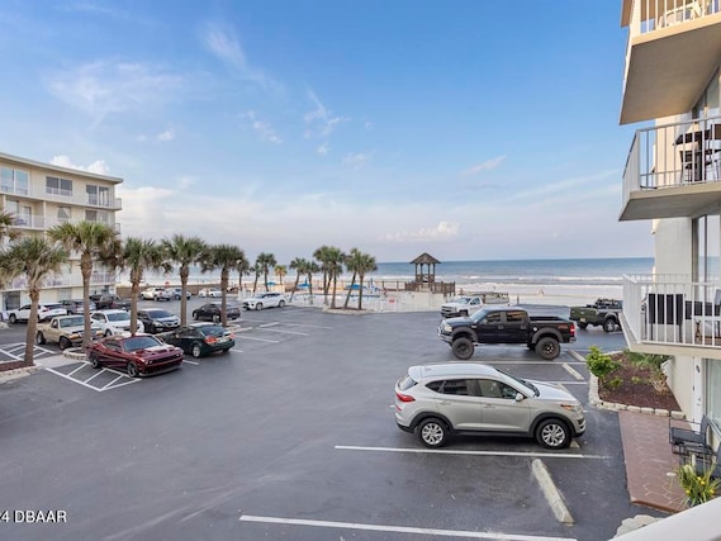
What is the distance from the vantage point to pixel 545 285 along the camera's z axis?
218 ft

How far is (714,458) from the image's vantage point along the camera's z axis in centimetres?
729

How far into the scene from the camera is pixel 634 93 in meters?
8.72

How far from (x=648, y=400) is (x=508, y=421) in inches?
202

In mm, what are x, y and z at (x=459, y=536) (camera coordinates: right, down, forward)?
(1378, 3708, 5945)

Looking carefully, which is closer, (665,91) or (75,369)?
(665,91)

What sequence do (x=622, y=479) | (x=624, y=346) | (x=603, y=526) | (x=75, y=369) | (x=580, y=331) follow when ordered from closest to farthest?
(x=603, y=526) < (x=622, y=479) < (x=75, y=369) < (x=624, y=346) < (x=580, y=331)

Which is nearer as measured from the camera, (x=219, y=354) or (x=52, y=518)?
(x=52, y=518)

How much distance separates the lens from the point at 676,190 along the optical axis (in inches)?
257

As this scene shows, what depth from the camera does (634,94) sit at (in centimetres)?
879

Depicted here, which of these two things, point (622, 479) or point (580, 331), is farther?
point (580, 331)

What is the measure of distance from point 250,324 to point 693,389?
2406 centimetres

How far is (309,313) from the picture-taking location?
1372 inches

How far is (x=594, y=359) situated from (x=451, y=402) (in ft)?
19.0

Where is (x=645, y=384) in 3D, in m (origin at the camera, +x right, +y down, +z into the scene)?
(8.36, 3.35, 12.46)

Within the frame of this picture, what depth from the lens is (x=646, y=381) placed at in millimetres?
12504

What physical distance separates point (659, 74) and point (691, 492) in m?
7.03

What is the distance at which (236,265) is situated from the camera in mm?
27963

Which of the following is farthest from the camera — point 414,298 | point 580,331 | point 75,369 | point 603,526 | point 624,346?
point 414,298

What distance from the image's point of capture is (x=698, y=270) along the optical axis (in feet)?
28.9

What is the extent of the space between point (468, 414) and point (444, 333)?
9.09m

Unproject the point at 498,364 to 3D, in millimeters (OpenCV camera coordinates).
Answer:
(5187, 3525, 16007)

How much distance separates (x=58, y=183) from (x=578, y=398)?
40.2 m
